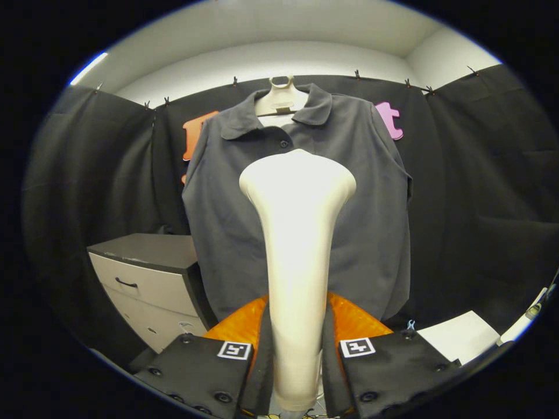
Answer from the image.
**How far away from the viewer does pixel (456, 187) sit? [inches] Digits only.**
28.3

**Checking: how far is the grey shirt at (363, 221) from my camera right now? [inches] Digits only.**
12.5

**If you measured straight from the grey shirt at (363, 221) to the grey drawer cabinet at (144, 279) with a ruler, what would you get? [inches] Digits only.**
21.8

**What's the range from the camera to the grey drawer cabinet at (144, 279)? [inches] Digits only.**
15.1

